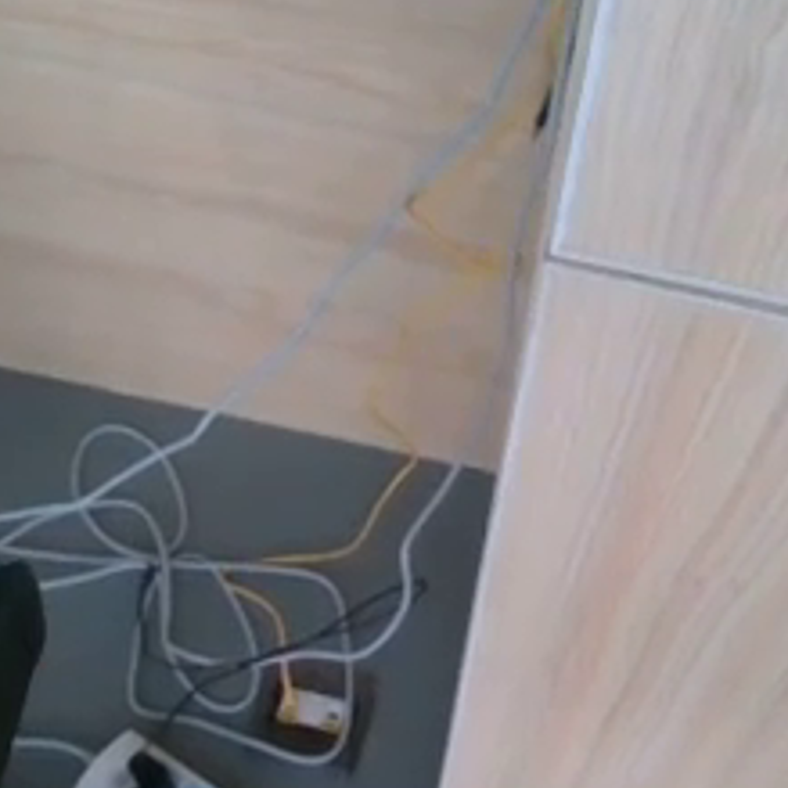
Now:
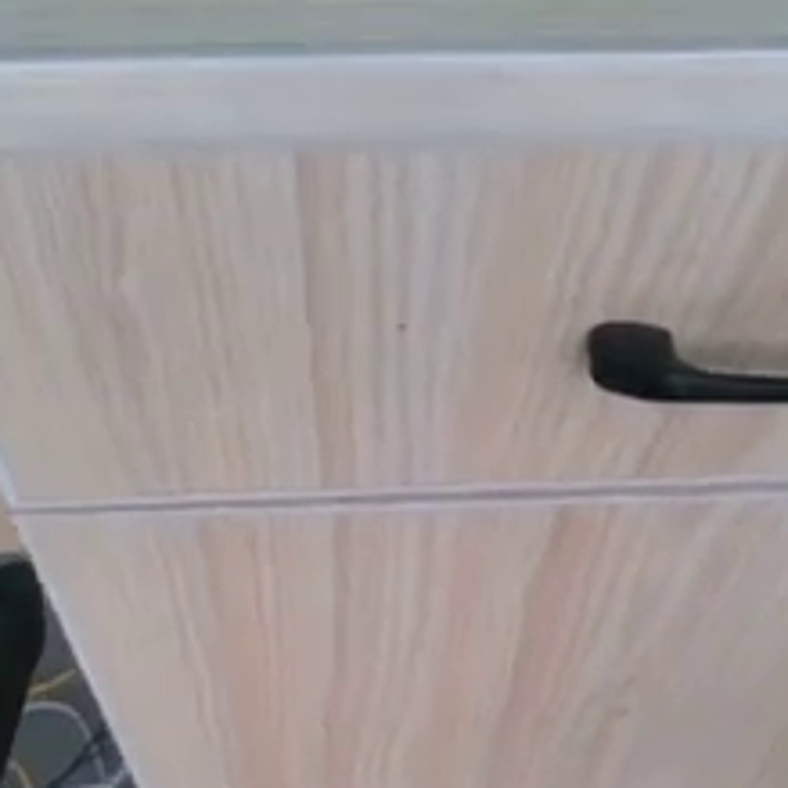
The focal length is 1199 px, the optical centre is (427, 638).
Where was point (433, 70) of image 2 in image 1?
out of view
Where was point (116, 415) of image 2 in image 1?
[691, 179]
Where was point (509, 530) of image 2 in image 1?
out of view
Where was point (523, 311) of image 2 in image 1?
out of view
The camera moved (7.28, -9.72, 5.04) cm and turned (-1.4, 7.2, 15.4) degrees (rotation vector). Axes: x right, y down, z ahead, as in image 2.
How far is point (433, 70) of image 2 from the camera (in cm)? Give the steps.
Same point in image 1: out of view, so can't triangulate
Depth by eye ≈ 22.0 cm
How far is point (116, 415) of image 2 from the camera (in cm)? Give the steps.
Same point in image 1: (691, 179)
Lens distortion: small
Without the rotation = (691, 179) rotated by (1.4, -7.2, -15.4) degrees = (406, 118)
Shift in y = 118 − 415 = -297 px
Pixels from centre = 118 − 638 = -520 px
Depth = (focal length × move down − pixels from centre × move ahead) ÷ shift = (1199 × (-9.72) − (-520) × 5.04) ÷ (-297) = (-11654.28 − (-2620.8)) ÷ (-297) = -9033.48 ÷ (-297) = 30.4 cm
